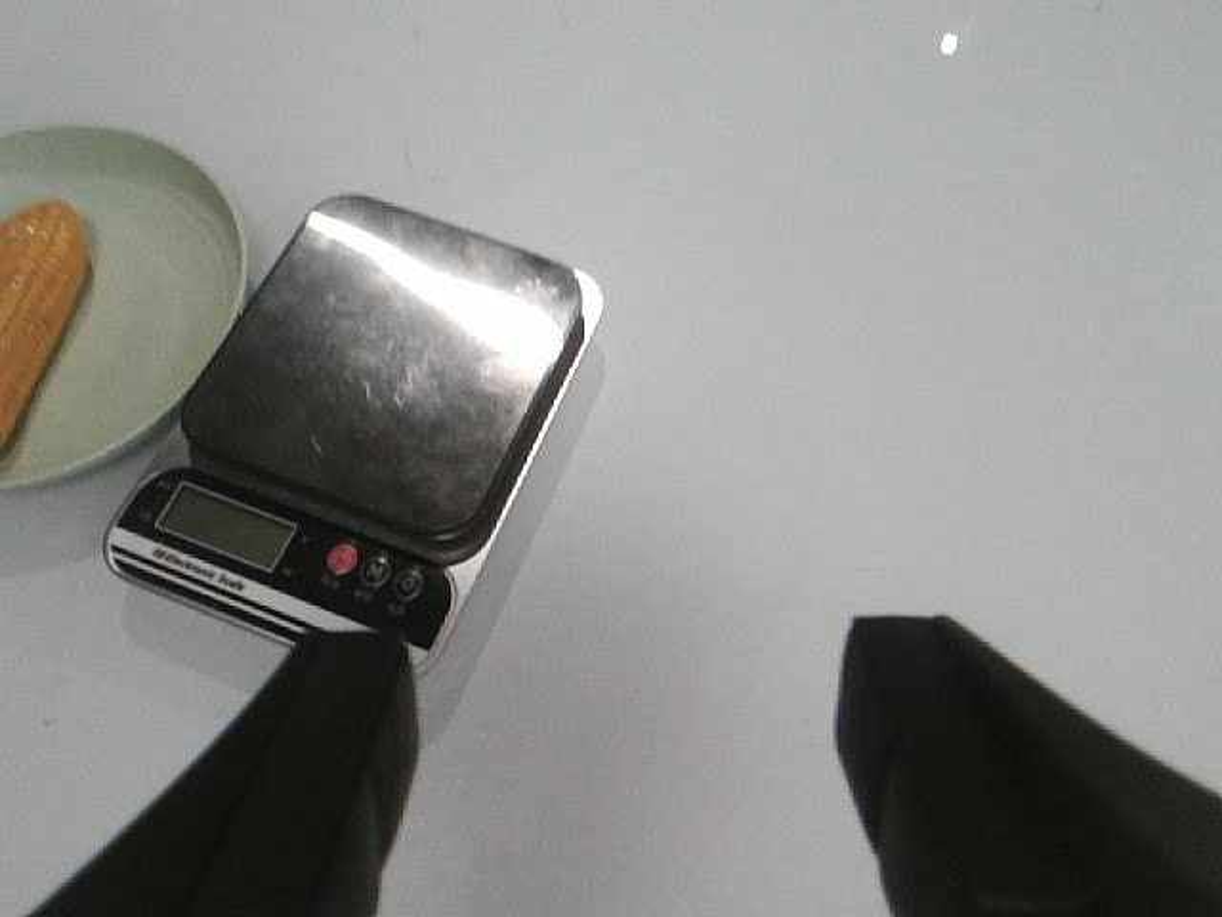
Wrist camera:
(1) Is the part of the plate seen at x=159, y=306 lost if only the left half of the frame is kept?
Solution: No
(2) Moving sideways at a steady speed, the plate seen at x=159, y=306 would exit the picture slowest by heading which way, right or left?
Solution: Right
